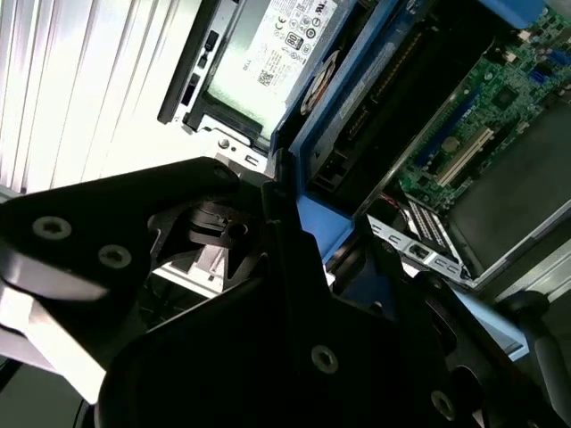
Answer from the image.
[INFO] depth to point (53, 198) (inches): 2.9
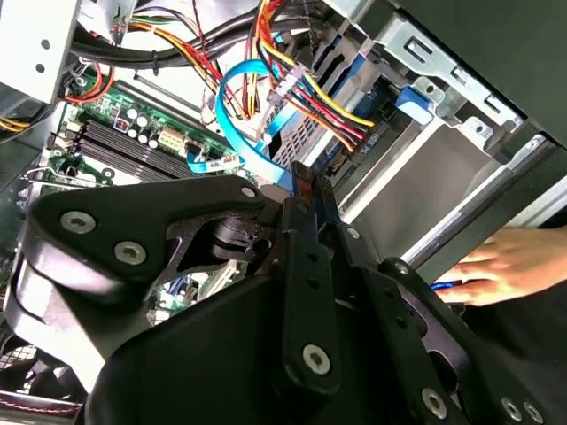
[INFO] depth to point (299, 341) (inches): 2.6
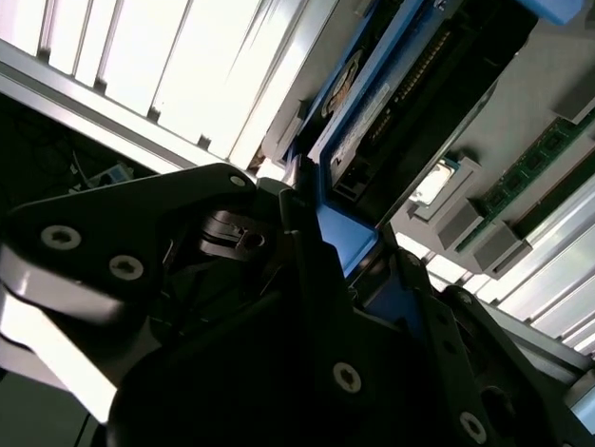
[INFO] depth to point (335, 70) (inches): 8.8
